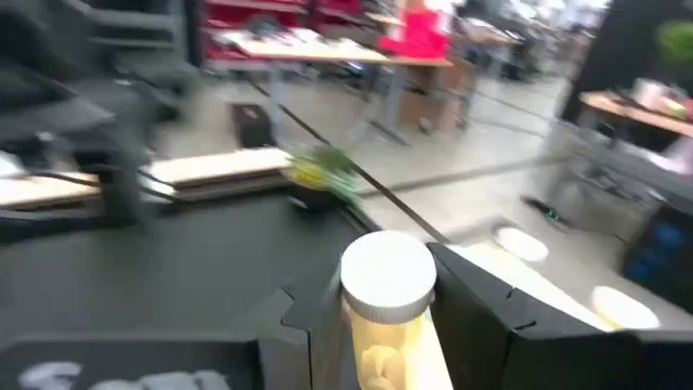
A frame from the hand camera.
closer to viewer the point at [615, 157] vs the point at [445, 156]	the point at [615, 157]
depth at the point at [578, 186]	2.8 m
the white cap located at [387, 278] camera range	0.1 m
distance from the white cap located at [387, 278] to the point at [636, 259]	2.4 m
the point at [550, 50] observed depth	5.5 m
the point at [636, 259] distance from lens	1.9 m
